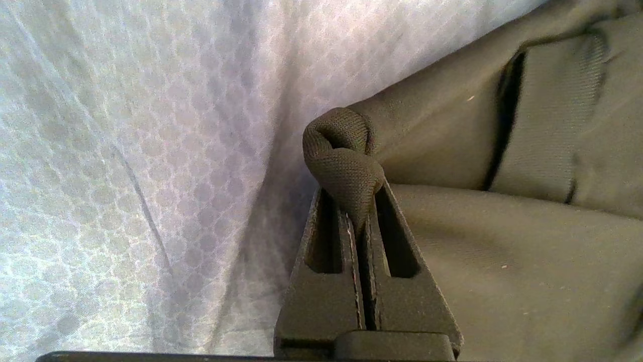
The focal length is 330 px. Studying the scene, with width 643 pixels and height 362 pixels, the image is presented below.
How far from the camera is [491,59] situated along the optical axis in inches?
6.66

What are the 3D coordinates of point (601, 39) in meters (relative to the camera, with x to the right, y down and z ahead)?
(0.154, -0.081, 0.181)

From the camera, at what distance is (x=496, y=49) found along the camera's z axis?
17.0 cm

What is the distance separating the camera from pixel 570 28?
0.183 metres

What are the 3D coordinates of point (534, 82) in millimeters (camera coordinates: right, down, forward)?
(115, -56, 177)

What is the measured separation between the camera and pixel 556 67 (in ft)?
0.592

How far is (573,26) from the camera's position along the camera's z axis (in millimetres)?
182

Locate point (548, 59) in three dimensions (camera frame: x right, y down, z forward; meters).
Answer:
(0.124, -0.070, 0.180)

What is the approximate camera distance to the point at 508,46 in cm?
17.3

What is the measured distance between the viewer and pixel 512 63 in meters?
0.179

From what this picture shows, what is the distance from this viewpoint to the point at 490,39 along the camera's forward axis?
169 millimetres

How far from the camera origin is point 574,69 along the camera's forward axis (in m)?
0.181
